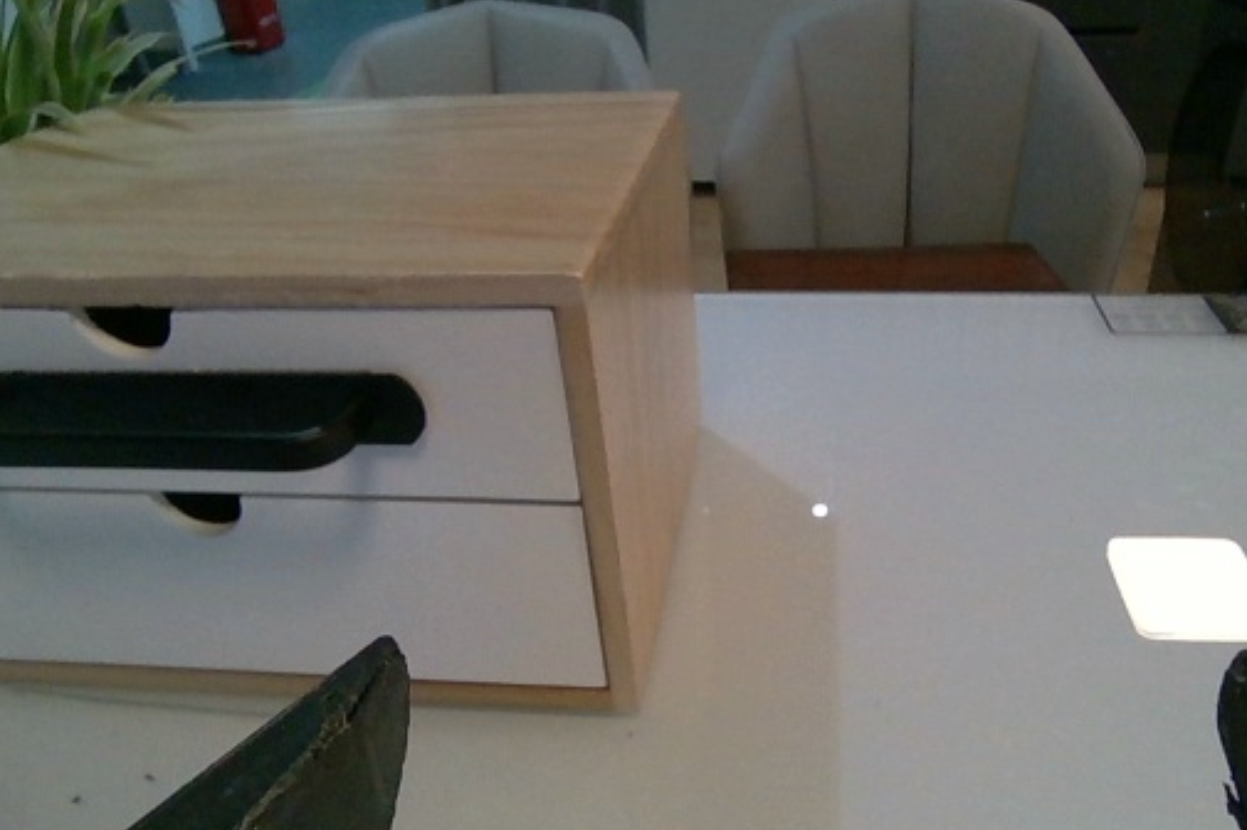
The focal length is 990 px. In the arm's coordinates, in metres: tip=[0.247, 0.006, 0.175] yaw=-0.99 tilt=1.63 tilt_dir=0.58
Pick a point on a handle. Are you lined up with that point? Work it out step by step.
Handle: pixel (3, 421)
Going straight down, the gripper lands: below the image
Offset right in the image ≈ -0.276 m
Offset up in the image ≈ 0.241 m
Image right, in the arm's axes = (cos(yaw), sin(yaw)) = (cos(-0.99), sin(-0.99)) = (0.549, -0.836)
Image up, in the arm's axes = (-sin(yaw), cos(yaw)) = (0.836, 0.549)
Move = offset right * image right + offset up * image up = -0.276 * (0.549, -0.836) + 0.241 * (0.836, 0.549) = (0.050, 0.363) m
Target = tip + move = (0.247, 0.006) + (0.050, 0.363) = (0.297, 0.369) m
Length of the move = sqrt(0.050^2 + 0.363^2) = 0.366 m
Lined up (within 0.02 m)? 0.366 >= 0.02, so no
